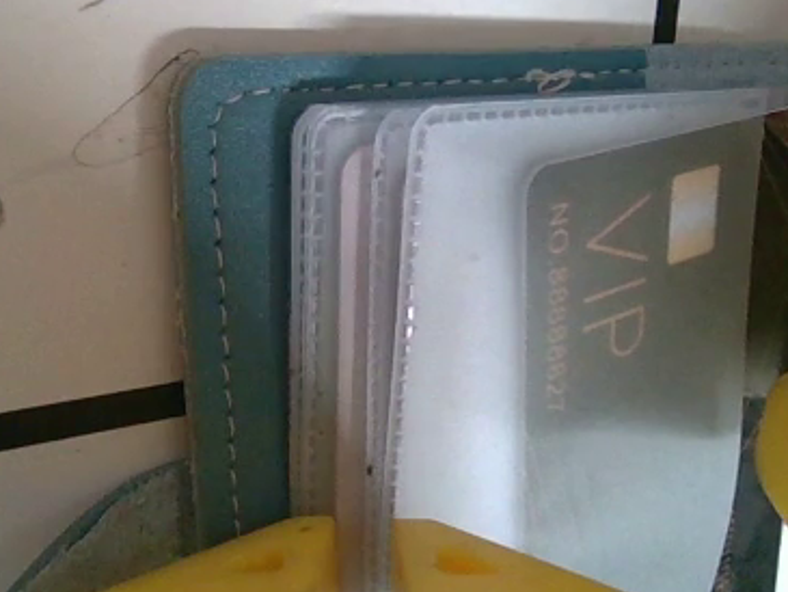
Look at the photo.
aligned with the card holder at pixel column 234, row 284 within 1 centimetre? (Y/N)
N

